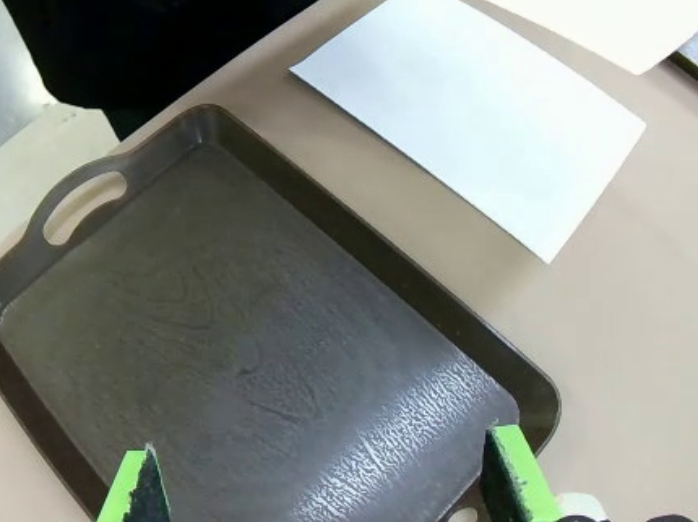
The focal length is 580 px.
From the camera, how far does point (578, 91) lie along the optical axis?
20.93 inches

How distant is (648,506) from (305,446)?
0.830ft

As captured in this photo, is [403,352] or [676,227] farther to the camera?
[676,227]

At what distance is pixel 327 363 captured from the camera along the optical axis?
1.287 ft

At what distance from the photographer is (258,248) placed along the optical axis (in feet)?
1.410

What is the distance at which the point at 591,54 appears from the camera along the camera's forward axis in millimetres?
557

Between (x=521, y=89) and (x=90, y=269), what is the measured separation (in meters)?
0.414

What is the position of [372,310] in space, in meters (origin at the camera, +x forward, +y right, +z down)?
(0.411, 0.017, 0.035)

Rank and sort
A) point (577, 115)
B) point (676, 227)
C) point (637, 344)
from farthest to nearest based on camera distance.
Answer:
point (577, 115) > point (676, 227) > point (637, 344)

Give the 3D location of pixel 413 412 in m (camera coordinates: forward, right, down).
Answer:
(0.380, 0.044, 0.101)

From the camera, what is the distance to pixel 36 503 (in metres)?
0.344

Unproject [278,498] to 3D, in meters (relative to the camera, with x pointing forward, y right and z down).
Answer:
(0.351, -0.044, 0.152)

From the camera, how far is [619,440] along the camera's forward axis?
38.4 cm

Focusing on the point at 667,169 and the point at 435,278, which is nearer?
the point at 435,278

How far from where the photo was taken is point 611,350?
414mm

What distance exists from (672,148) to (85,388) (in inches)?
22.02

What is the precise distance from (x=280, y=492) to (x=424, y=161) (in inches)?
11.23

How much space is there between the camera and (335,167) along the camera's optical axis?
474 mm

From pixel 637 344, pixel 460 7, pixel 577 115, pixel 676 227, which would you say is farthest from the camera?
pixel 460 7

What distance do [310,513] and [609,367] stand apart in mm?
243

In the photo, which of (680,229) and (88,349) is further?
(680,229)

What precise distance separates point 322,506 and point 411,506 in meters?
0.058

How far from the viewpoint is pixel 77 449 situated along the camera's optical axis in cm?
35.5
